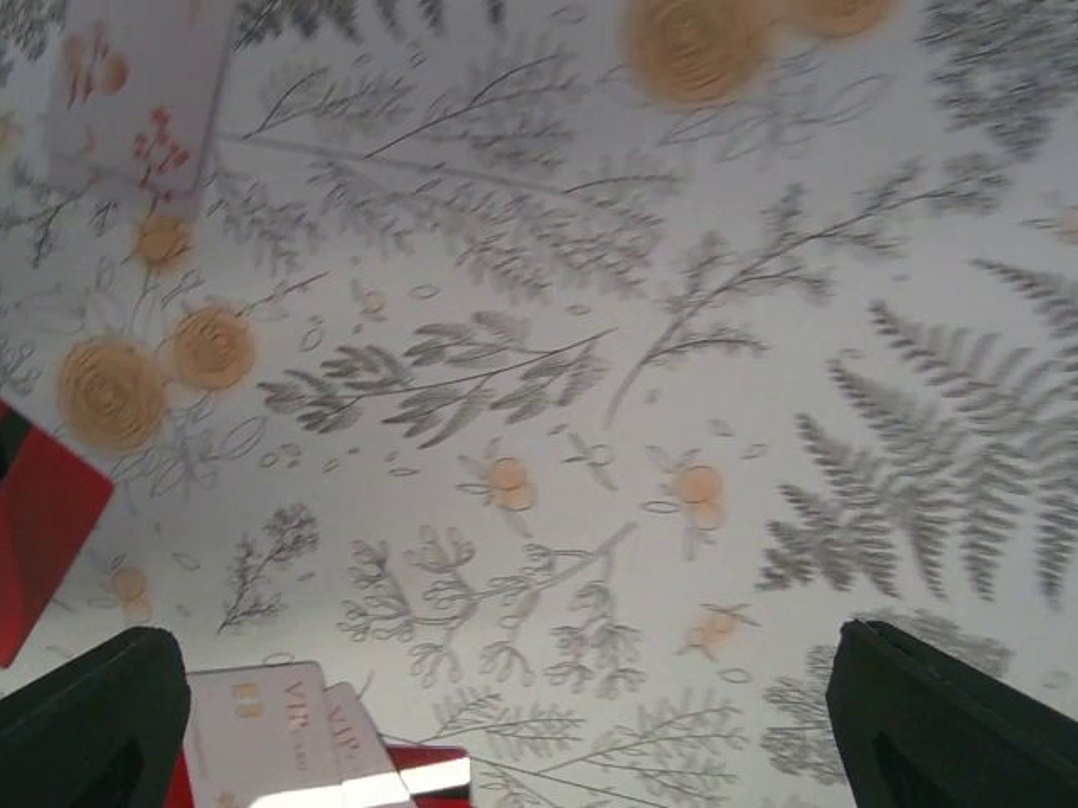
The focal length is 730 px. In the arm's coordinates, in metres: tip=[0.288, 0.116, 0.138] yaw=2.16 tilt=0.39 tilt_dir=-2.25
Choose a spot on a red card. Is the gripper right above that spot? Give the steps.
Red card: at (7, 529)
Going straight down, the gripper lands at: (573, 491)
Gap right in the picture ≈ -0.198 m
Gap up in the picture ≈ -0.016 m
Picture right, in the arm's axes = (cos(yaw), sin(yaw)) = (cos(2.16), sin(2.16)) = (-0.556, 0.831)
Picture up, in the arm's axes = (-sin(yaw), cos(yaw)) = (-0.831, -0.556)
Move = gap right · picture right + gap up · picture up = -0.198 · (-0.556, 0.831) + (-0.016) · (-0.831, -0.556) = (0.123, -0.156) m
Goal = tip + move = (0.288, 0.116) + (0.123, -0.156) = (0.411, -0.040) m
Length of the move = √(0.123² + (-0.156)²) = 0.199 m
Lined up (within 0.02 m)? 0.199 ≥ 0.02, so no
